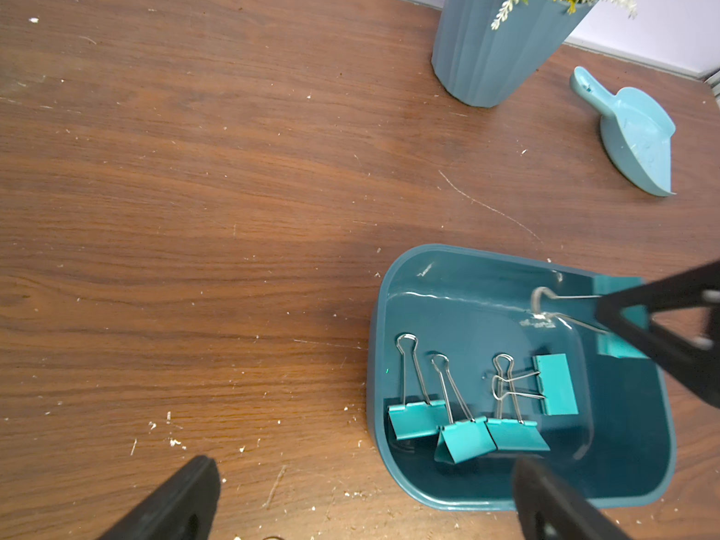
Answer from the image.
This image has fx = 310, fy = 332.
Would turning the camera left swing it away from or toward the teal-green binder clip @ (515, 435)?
away from

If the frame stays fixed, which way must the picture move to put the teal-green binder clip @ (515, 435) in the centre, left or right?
left

